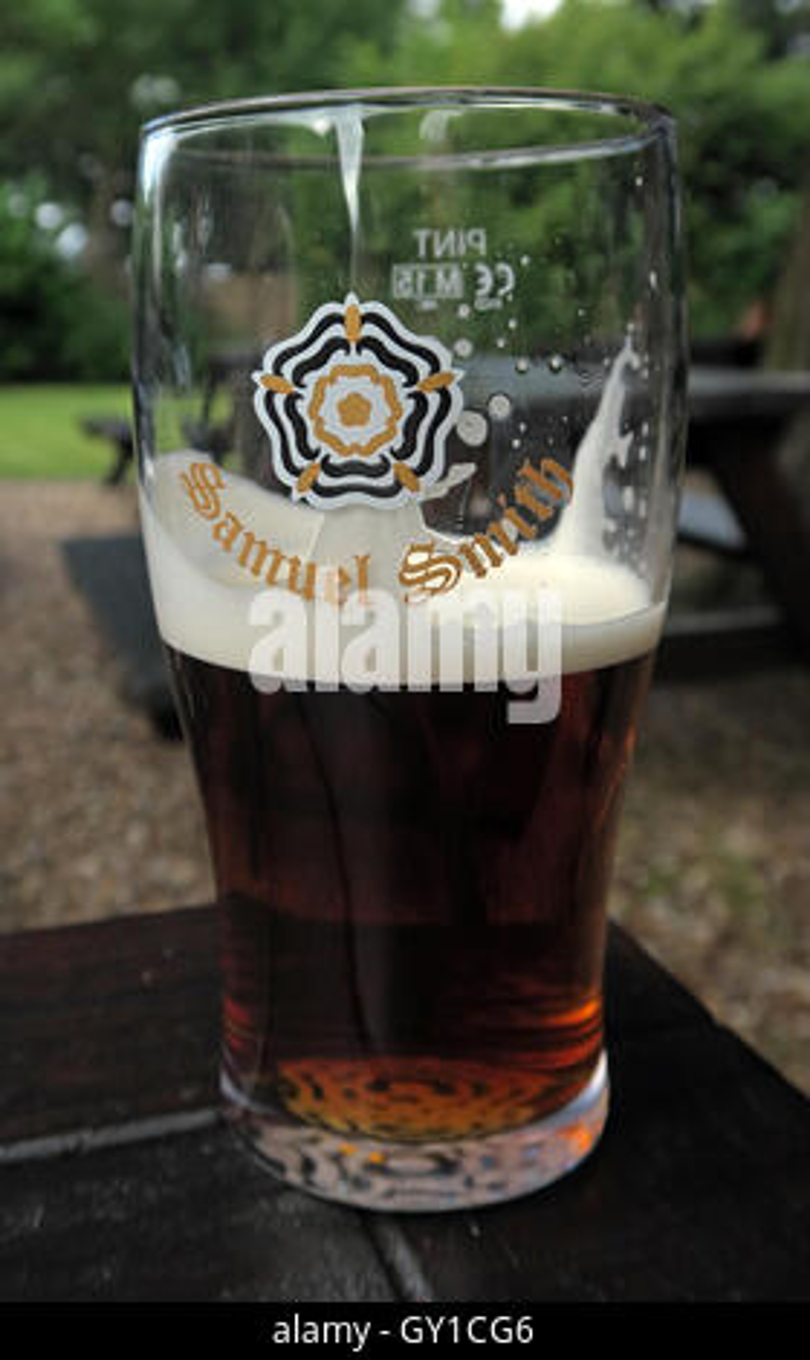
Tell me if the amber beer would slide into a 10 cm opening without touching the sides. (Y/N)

Y.

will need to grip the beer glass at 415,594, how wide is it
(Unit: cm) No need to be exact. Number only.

8

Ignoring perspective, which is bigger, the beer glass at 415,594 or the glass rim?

beer glass

